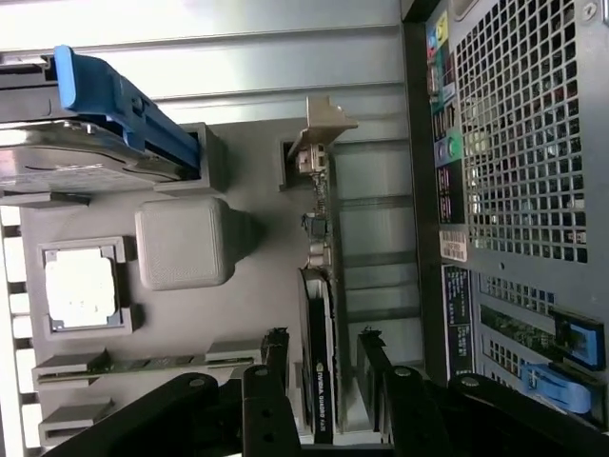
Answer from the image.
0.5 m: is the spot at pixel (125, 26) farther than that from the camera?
no
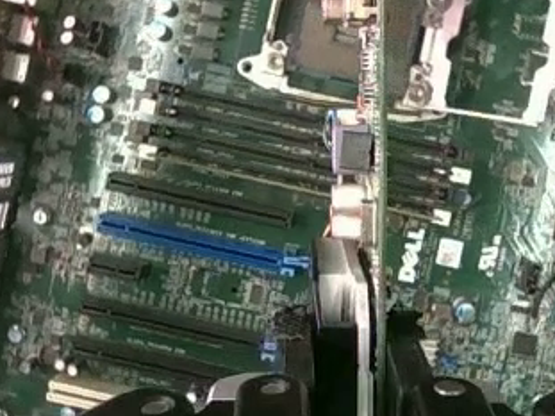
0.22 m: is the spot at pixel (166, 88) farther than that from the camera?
yes
